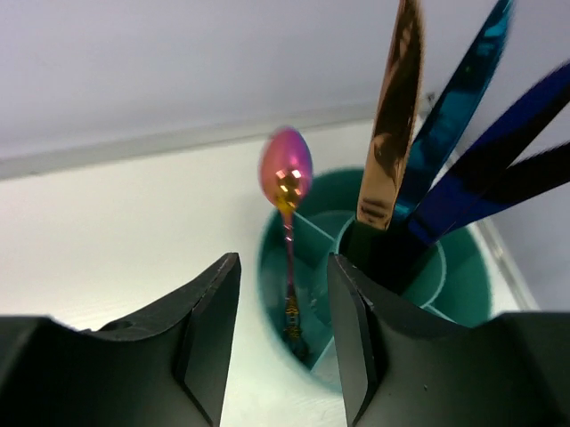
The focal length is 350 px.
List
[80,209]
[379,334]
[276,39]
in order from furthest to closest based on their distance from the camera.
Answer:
[80,209]
[276,39]
[379,334]

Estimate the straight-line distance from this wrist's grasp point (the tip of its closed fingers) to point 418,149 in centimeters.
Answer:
9.6

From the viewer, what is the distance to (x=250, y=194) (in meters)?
0.352

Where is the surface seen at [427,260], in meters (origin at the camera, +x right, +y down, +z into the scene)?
(0.089, 0.029, 0.214)

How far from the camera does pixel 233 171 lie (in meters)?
0.362

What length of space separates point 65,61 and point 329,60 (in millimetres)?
229

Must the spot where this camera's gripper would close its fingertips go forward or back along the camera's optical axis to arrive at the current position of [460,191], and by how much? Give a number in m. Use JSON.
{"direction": "forward", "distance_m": 0.031}

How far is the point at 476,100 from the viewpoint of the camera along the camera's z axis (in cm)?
15.8

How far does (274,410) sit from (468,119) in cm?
24.5

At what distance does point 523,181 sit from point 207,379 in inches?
6.53

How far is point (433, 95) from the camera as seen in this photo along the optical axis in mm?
435

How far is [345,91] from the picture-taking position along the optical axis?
1.274ft

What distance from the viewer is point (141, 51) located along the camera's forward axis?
0.282 metres

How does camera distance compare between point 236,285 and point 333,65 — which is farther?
point 333,65

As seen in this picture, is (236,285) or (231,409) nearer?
(236,285)

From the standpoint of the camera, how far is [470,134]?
1.334 ft

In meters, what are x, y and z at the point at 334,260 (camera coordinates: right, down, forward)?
(0.020, 0.018, 0.133)

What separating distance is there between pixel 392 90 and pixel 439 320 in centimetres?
10.9

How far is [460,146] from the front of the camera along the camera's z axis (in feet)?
1.370

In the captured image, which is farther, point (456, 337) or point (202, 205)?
point (202, 205)

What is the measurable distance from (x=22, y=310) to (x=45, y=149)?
0.522ft

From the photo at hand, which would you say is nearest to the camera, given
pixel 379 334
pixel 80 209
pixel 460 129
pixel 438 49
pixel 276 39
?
pixel 379 334

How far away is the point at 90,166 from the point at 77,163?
0.014 m

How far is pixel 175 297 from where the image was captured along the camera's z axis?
0.312 feet

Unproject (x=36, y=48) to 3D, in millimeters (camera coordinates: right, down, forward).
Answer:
(-183, -122, 258)

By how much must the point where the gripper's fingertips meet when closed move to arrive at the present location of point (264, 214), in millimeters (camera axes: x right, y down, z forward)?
(-17, -18, 194)

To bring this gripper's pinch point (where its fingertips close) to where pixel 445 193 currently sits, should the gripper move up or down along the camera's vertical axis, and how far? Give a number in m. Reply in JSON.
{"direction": "up", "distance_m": 0.031}
